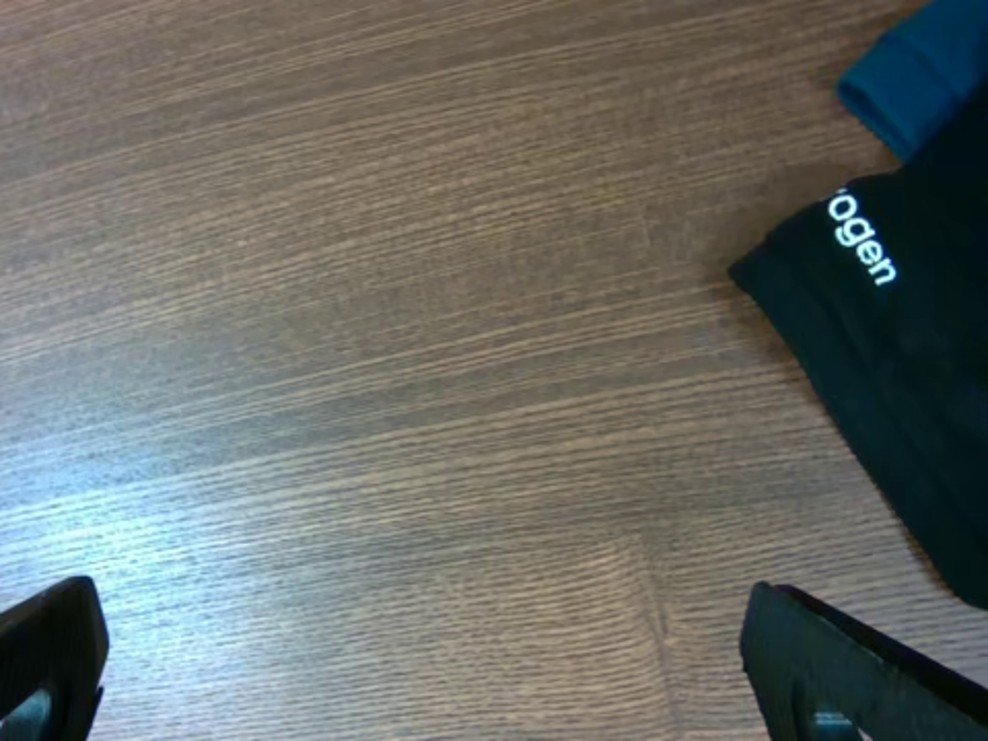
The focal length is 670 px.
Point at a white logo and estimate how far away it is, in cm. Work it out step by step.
Pixel: (853, 233)
Endpoints: (834, 200), (887, 283)
Apparent span = √((887 − 834)² + (283 − 200)²) = 98 px
Actual span ≈ 2.7 cm
Depth = focal length × actual span / apparent span = 670 × 2.7 / 98 = 18.5 cm
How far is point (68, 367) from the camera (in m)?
0.248
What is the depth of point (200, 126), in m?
0.257
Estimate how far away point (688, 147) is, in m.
0.219
